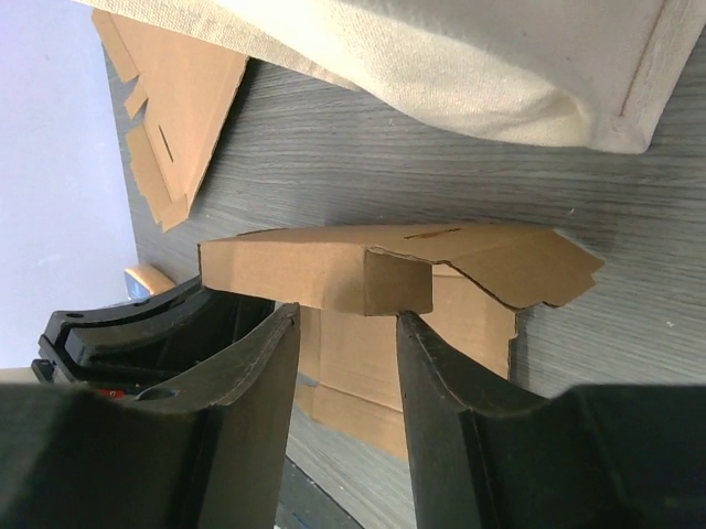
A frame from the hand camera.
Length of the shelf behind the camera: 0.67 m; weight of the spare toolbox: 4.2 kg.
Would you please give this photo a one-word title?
Cardboard
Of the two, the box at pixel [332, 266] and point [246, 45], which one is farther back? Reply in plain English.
Farther: point [246, 45]
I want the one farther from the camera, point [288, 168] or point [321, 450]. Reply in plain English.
Probably point [321, 450].
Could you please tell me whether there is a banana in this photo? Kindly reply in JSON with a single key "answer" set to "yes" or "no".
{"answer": "no"}
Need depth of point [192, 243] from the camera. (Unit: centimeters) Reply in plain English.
About 46.9 centimetres.
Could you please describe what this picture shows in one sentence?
Two dark gripper fingers reach toward a partly folded brown cardboard box on a grey wood-grain surface, with another cardboard piece, cream fabric and a black object nearby.
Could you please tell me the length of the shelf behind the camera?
The shelf behind the camera is 0.67 m long.
